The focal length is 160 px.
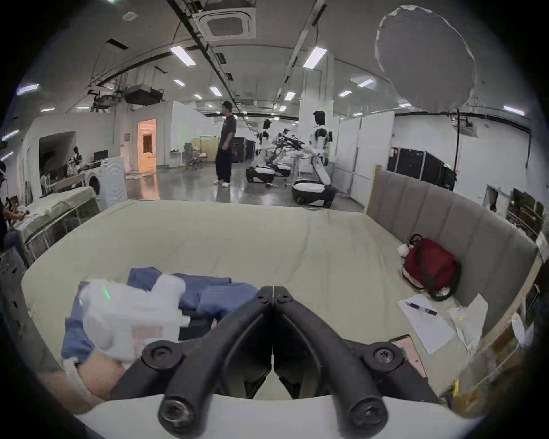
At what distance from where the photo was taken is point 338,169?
12.079ft

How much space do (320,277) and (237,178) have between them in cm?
417.3

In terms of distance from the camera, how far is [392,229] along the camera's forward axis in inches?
31.14

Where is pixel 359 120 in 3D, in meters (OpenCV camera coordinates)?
(1.746, -2.038, 2.625)

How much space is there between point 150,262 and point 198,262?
0.591 ft

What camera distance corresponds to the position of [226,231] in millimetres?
704

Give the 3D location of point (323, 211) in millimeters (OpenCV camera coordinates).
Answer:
(330, -56, 1063)

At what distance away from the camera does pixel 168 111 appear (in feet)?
15.706

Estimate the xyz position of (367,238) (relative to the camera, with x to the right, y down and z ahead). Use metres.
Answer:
(0.469, 0.095, 0.736)

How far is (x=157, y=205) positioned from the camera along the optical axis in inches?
36.14

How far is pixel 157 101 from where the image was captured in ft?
14.635

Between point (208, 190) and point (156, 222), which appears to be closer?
point (156, 222)

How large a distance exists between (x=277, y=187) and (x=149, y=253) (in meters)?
3.261

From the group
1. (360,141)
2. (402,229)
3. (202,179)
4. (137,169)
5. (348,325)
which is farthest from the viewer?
(137,169)

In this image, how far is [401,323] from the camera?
0.957 feet

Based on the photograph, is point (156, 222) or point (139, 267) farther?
point (156, 222)

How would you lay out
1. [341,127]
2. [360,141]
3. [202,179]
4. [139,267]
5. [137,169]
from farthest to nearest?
[137,169], [202,179], [341,127], [360,141], [139,267]

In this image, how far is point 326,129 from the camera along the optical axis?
2.096 metres

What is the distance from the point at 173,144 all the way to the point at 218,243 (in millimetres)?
7122

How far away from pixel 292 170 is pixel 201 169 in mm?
3416

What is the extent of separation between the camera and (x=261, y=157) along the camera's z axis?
12.033 feet

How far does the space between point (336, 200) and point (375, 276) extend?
2.724 meters

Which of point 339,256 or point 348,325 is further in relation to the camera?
point 339,256
